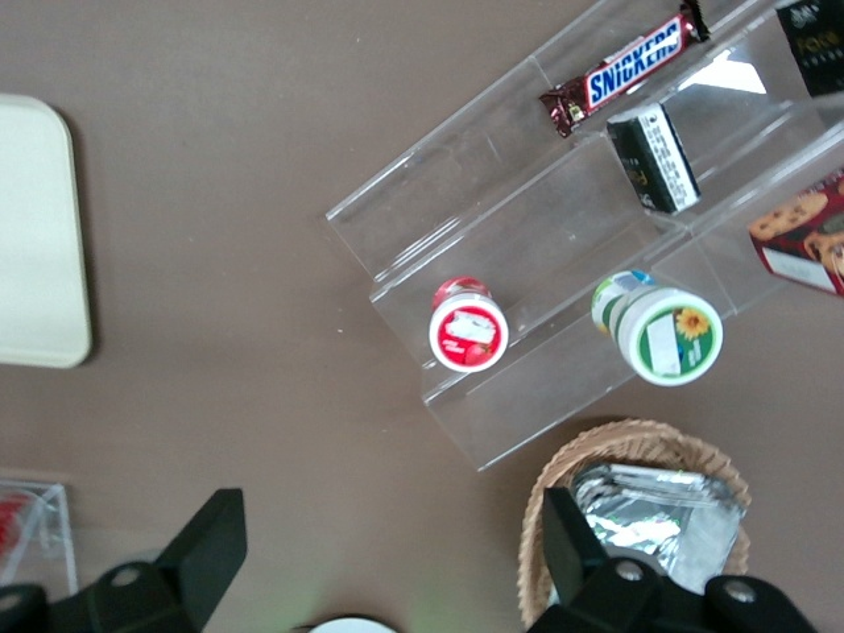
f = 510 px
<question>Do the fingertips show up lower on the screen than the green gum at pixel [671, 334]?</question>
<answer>yes</answer>
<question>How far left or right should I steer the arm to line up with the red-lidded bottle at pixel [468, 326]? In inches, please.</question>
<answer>right 1.4</answer>
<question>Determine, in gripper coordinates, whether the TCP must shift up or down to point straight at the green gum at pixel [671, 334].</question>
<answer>up</answer>
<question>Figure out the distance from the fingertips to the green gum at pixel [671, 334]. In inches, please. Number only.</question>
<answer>8.1</answer>
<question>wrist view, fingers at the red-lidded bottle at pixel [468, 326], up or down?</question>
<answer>up</answer>
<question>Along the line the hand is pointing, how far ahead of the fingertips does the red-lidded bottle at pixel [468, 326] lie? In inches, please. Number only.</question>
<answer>8.0</answer>
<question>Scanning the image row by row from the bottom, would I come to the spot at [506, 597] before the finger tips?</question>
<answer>yes</answer>
